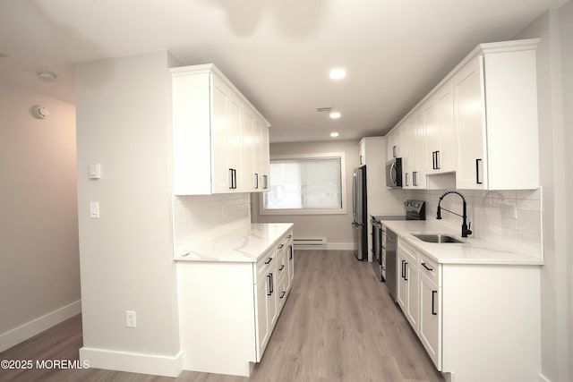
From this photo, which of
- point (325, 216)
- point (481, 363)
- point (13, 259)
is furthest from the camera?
point (325, 216)

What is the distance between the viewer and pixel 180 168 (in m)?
2.10

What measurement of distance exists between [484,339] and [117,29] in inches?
128

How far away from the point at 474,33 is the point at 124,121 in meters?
2.73

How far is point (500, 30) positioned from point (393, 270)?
8.13 feet

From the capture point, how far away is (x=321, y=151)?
6.05m

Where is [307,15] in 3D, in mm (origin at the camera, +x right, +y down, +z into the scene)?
(135, -1122, 1679)

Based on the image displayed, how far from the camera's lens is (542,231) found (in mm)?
1738

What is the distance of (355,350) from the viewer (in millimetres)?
2316

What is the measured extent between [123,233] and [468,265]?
2591 mm

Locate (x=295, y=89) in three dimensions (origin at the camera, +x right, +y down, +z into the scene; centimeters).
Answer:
(9, -112, 289)

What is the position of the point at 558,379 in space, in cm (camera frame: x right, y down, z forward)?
(170, 118, 165)

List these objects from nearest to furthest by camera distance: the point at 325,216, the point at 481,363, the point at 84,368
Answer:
the point at 481,363, the point at 84,368, the point at 325,216

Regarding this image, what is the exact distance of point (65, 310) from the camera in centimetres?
301

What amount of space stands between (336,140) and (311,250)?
257 centimetres

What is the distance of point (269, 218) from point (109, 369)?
4.34 metres

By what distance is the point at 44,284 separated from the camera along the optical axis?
2.83 meters

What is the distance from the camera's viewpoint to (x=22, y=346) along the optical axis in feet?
8.16

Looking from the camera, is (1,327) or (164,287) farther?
(1,327)

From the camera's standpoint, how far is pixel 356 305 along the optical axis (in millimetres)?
3195

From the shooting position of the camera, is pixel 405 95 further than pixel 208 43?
Yes

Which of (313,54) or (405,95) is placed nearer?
(313,54)

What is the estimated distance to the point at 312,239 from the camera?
6.02 metres
